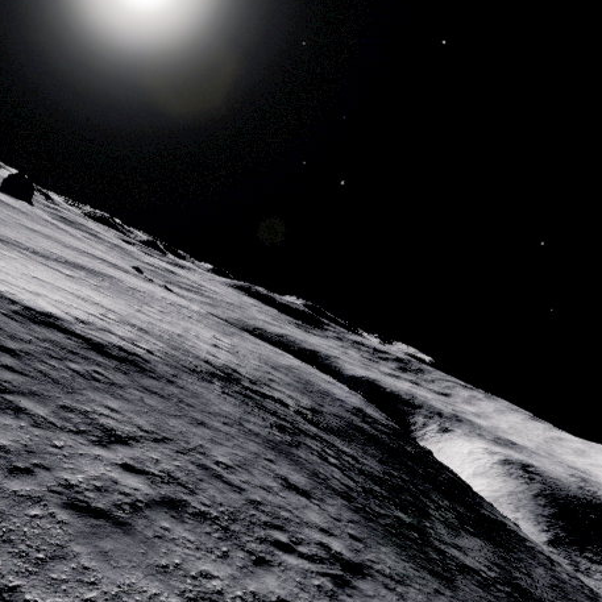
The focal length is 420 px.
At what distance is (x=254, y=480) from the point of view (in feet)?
39.6

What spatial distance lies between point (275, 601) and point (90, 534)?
3561 mm

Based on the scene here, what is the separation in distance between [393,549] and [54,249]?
3611cm

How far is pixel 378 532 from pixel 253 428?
5652 mm

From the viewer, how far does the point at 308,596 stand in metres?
8.48

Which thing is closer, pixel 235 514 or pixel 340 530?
pixel 235 514

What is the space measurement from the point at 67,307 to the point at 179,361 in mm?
5273

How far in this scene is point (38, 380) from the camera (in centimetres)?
1058

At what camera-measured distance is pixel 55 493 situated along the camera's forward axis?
7.08m

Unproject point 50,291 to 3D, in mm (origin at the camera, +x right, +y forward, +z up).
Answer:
(-11674, 19782, 392)

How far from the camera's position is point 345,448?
2142 centimetres

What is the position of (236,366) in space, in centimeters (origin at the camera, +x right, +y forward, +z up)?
(-373, 2438, -385)

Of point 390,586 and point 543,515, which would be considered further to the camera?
point 543,515

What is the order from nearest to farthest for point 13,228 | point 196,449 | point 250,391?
1. point 196,449
2. point 250,391
3. point 13,228

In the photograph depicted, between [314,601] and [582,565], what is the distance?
7374cm

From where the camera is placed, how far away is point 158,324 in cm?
2466

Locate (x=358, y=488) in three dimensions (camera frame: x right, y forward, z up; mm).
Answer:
(2345, 17075, -7611)

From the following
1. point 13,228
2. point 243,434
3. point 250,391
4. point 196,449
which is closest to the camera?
point 196,449

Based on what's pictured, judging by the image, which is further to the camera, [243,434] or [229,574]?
[243,434]

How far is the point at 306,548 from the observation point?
1022 cm

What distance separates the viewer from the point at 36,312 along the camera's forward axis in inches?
606

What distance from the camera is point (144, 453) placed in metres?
9.96

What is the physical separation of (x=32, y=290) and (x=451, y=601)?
1955cm
